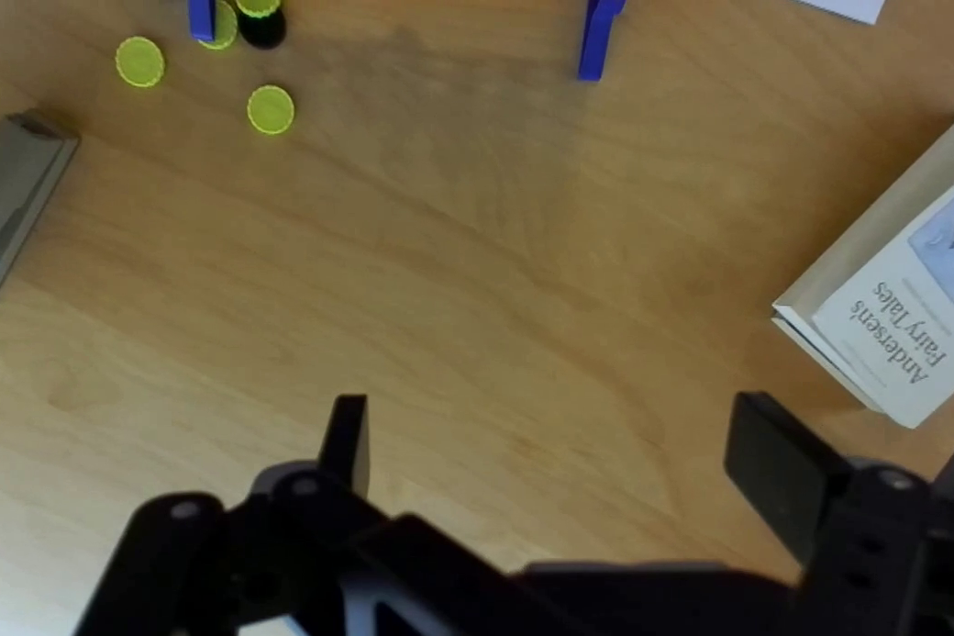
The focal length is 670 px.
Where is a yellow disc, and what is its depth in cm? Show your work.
Pixel: (138, 53)
Opposite edges: (140, 37), (140, 86)
Apparent size = 86 - 37 = 49 px
Physical size ≈ 3.2 cm
Distance = focal length · physical size / apparent size = 670 · 3.2 / 49 = 43.8 cm
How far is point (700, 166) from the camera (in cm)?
47.7
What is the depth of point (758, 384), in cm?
50.8
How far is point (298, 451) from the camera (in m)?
0.521
